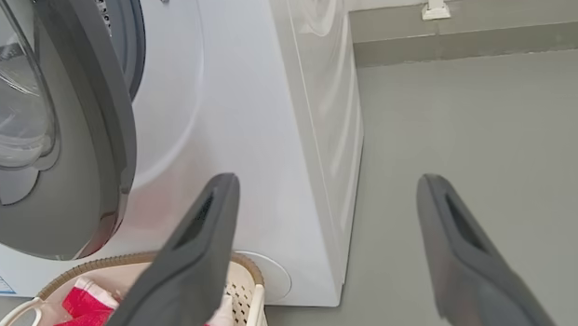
For pixel column 566, row 70 versus pixel column 255, row 235, closer to the camera is pixel column 255, row 235.
Measured from the camera, the farther of pixel column 327, row 81 and pixel column 285, row 179 is pixel column 327, row 81.
When pixel column 543, row 169 and pixel column 558, row 83 are compared by camera distance, the farther is pixel column 558, row 83.
Seen from the camera, pixel column 137, row 37 lies at a depth of 46.1 cm.
The direct distance between pixel column 566, row 70 and pixel column 285, row 179 works out to 91.9 cm.
